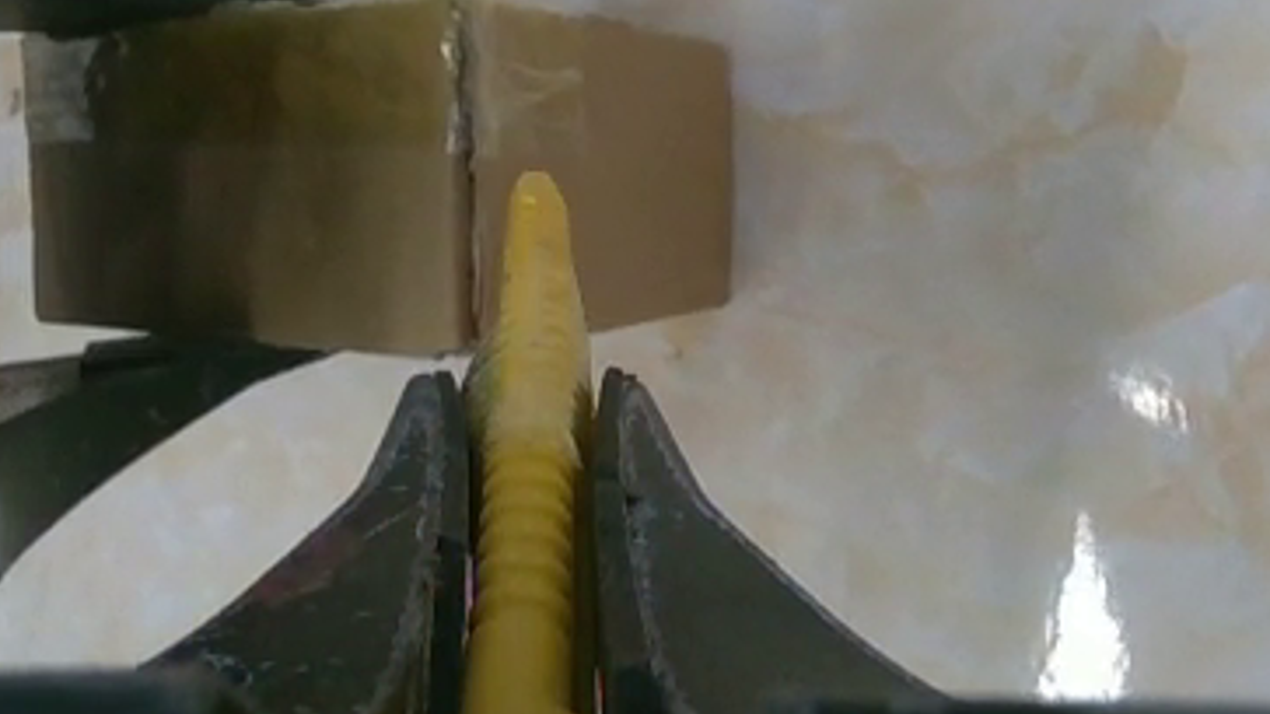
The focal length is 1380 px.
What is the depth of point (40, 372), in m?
0.225
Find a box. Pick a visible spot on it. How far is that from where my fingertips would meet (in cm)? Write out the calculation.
Where the fingertips would meet: at (549, 411), depth ≈ 14.9 cm
Box: at (285, 176), depth ≈ 24.6 cm
Ahead = object depth − fingertip depth = 24.6 − 14.9 = 9.7 cm
Right of the fingertips ≈ -5.0 cm
Down from the fingertips ≈ -2.9 cm
Distance = √(ahead² + right² + down²) = √(9.7² + (-5.0)² + (-2.9)²) = 11.3 cm
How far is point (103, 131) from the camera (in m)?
0.270
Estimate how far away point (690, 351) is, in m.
0.318
